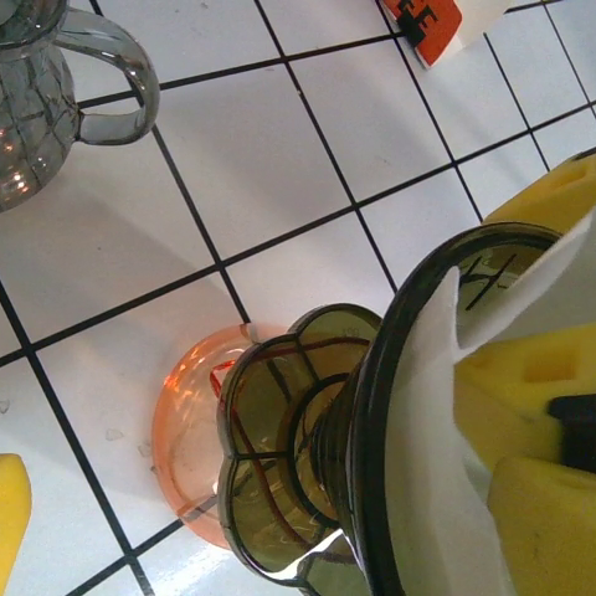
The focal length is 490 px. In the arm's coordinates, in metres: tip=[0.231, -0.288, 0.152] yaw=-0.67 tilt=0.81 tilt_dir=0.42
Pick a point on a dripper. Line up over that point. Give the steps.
Dripper: at (279, 460)
Going straight down, the gripper lands at: (115, 444)
Offset right in the picture ≈ 0.034 m
Offset up in the picture ≈ -0.001 m
Picture right, in the arm's axes = (cos(yaw), sin(yaw)) = (cos(-0.67), sin(-0.67)) = (0.784, -0.621)
Picture up, in the arm's axes = (-sin(yaw), cos(yaw)) = (0.621, 0.784)
Move = offset right * picture right + offset up * picture up = 0.034 * (0.784, -0.621) + (-0.001) * (0.621, 0.784) = (0.026, -0.022) m
Target = tip + move = (0.231, -0.288) + (0.026, -0.022) = (0.257, -0.310) m
Distance to move = sqrt(0.026^2 + (-0.022)^2) = 0.034 m
Lined up already (within 0.02 m)? 0.034 >= 0.02, so no
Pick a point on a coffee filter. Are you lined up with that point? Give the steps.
Coffee filter: at (435, 447)
Going straight down, the gripper lands at: (115, 444)
Offset right in the picture ≈ 0.021 m
Offset up in the picture ≈ 0.008 m
Picture right, in the arm's axes = (cos(yaw), sin(yaw)) = (cos(-0.67), sin(-0.67)) = (0.784, -0.621)
Picture up, in the arm's axes = (-sin(yaw), cos(yaw)) = (0.621, 0.784)
Move = offset right * picture right + offset up * picture up = 0.021 * (0.784, -0.621) + 0.008 * (0.621, 0.784) = (0.021, -0.007) m
Target = tip + move = (0.231, -0.288) + (0.021, -0.007) = (0.252, -0.295) m
Distance to move = sqrt(0.021^2 + (-0.007)^2) = 0.022 m
Lined up (within 0.02 m)? 0.022 >= 0.02, so no
